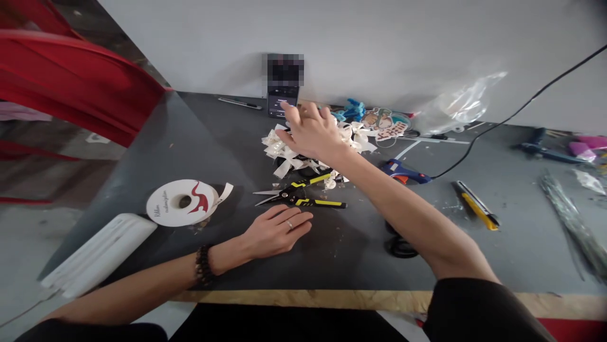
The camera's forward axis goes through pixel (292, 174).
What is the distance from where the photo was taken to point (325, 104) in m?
0.45

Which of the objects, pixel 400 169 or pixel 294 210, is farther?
pixel 400 169

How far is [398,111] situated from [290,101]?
1.053ft

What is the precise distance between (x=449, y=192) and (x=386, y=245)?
25.6cm

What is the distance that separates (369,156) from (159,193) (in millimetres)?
489

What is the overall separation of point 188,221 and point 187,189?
0.08 meters

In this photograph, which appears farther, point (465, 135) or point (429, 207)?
point (465, 135)

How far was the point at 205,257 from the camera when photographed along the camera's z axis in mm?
242

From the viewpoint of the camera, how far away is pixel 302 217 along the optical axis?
25.8 centimetres

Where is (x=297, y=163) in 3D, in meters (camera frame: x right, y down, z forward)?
(0.011, -0.033, 0.334)

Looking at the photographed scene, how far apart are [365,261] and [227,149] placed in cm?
44.8

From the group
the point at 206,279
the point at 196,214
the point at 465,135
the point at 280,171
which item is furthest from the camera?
the point at 465,135

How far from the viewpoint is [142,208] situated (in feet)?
0.95

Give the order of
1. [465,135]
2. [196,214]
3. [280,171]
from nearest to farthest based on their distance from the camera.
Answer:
[196,214], [280,171], [465,135]

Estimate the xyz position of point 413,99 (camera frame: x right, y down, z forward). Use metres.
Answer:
(0.312, -0.258, 0.387)

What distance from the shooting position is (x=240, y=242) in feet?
0.85

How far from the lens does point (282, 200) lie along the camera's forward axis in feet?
1.05

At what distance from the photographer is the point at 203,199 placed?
29.0 cm

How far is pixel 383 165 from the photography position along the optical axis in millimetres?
385

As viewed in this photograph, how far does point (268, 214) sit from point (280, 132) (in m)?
0.21

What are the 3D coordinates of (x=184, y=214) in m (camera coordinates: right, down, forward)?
(-0.200, 0.097, 0.280)

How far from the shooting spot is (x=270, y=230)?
232mm

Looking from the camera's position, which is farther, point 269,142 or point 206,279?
point 269,142
